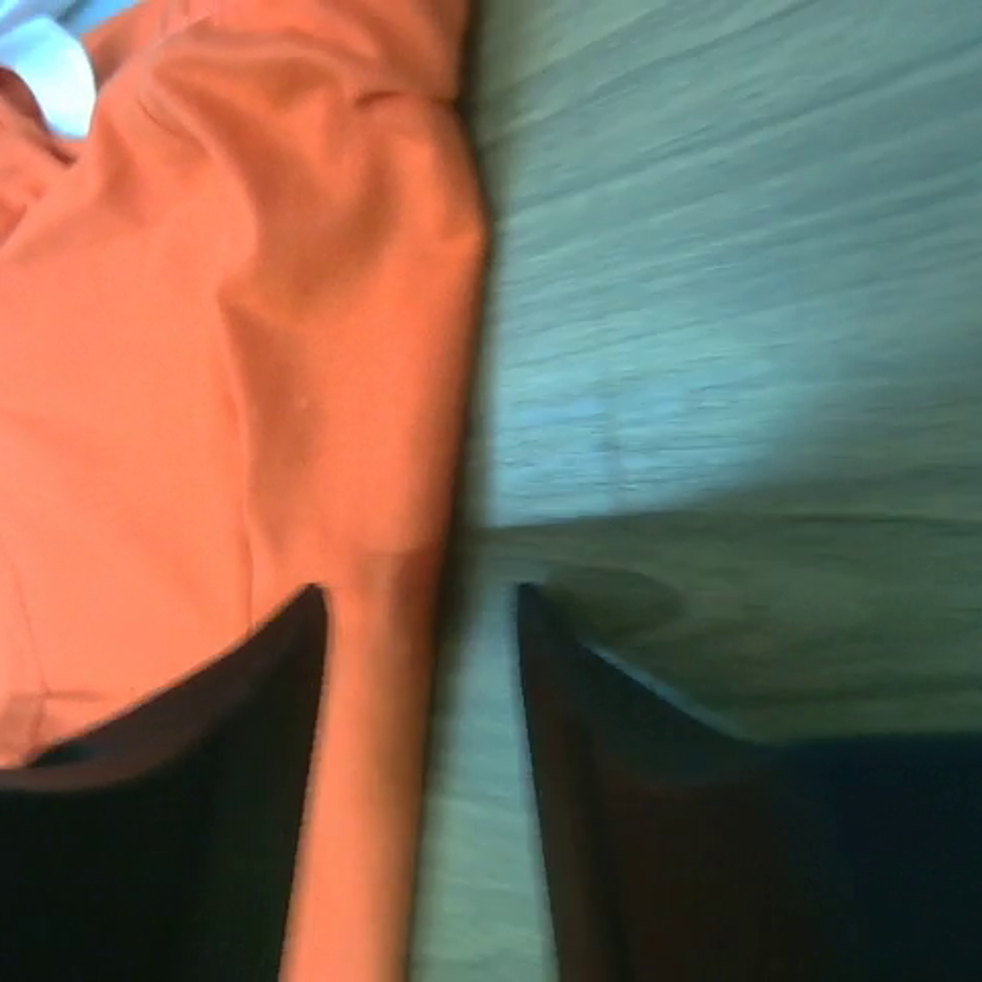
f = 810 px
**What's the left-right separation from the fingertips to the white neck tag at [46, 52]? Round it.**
My estimate is 9 centimetres left.

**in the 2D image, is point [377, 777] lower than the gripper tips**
Yes.

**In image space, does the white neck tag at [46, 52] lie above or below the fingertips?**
The white neck tag at [46, 52] appears above the fingertips in the image.

